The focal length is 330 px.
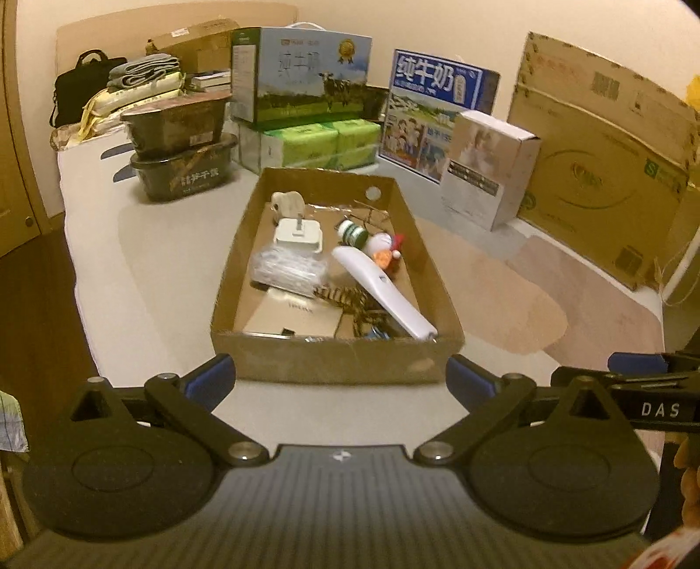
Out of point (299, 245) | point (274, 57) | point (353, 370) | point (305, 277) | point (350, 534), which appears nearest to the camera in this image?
point (350, 534)

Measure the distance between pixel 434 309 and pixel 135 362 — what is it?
0.313 m

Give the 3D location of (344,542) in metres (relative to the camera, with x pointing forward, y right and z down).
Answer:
(0.038, 0.000, 0.040)

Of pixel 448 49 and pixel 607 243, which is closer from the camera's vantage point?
pixel 607 243

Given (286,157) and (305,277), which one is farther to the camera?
(286,157)

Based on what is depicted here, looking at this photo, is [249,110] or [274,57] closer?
[274,57]

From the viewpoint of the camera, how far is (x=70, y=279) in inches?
13.66

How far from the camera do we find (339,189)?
1.696ft

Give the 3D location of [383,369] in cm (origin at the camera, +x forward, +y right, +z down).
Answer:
(27.4, 3.7, 8.0)

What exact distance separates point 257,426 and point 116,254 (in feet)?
1.090

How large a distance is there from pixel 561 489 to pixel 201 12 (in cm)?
179.8

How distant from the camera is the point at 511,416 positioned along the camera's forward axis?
2.83 inches

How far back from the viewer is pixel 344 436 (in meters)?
0.250

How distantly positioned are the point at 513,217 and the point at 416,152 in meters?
0.260

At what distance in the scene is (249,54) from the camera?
1.521ft

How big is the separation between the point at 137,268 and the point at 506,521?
45.5 centimetres

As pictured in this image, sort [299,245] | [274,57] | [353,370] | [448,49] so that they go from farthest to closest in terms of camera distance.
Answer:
[448,49] → [274,57] → [299,245] → [353,370]

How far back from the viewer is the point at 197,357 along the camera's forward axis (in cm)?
29.1

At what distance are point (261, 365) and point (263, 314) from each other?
0.078 meters

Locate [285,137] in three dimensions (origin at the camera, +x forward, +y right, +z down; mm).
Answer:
(526, -96, -241)

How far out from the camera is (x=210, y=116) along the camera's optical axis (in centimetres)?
47.8

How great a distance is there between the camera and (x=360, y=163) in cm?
68.3

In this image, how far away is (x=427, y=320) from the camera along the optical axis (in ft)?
1.121
